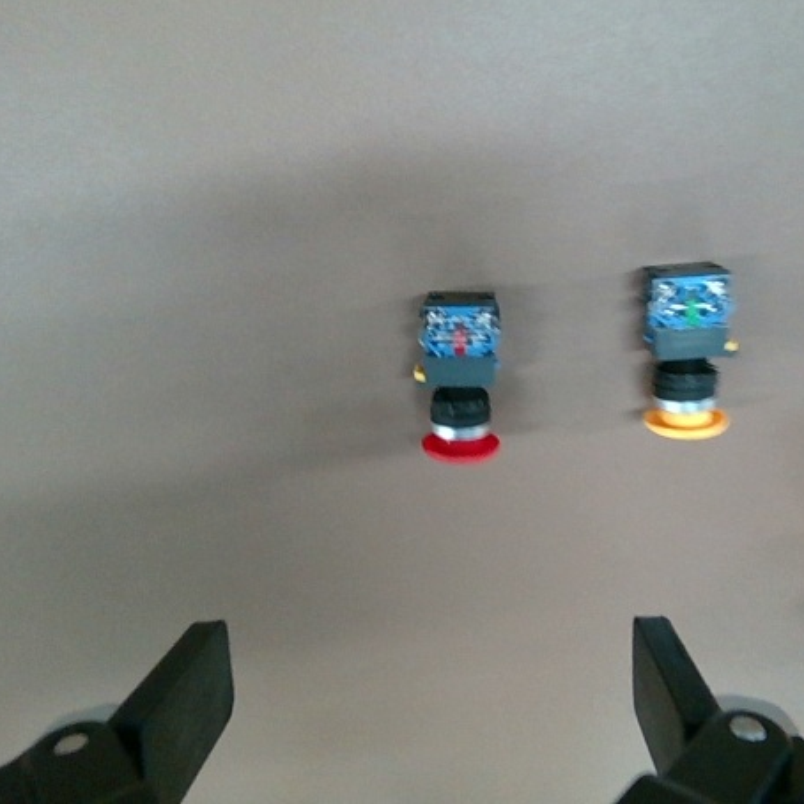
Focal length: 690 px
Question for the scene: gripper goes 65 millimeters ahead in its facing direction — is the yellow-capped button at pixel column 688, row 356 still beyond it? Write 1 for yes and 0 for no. 1
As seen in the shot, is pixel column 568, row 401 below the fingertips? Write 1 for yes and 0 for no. 0
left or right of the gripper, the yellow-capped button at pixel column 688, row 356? right
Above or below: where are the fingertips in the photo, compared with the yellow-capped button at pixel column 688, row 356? below
